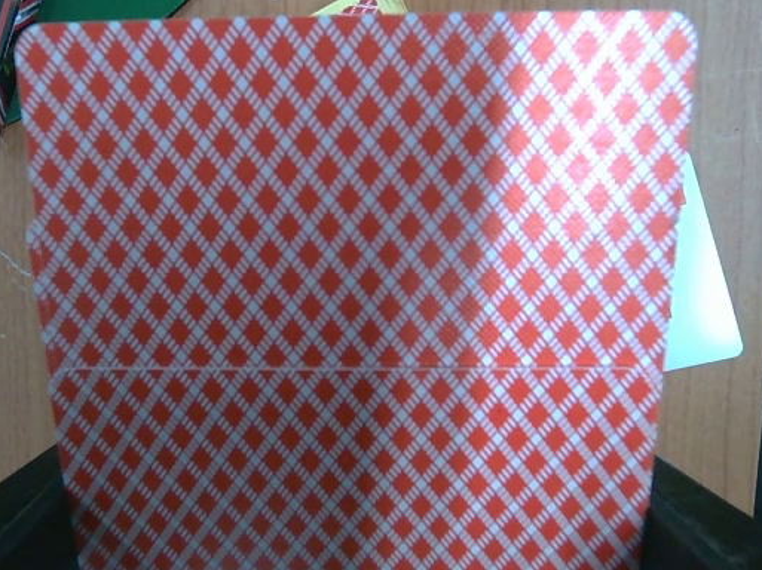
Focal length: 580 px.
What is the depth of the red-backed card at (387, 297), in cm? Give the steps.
Physical size ≈ 6.5 cm
Opposite edges: (38, 301), (670, 294)
Apparent size = √((670 - 38)² + (301 - 294)²) = 632 px
Depth = focal length · physical size / apparent size = 580 · 6.5 / 632 = 6.0 cm
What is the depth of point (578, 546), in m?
0.057
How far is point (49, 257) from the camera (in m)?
0.061
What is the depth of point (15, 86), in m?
0.209
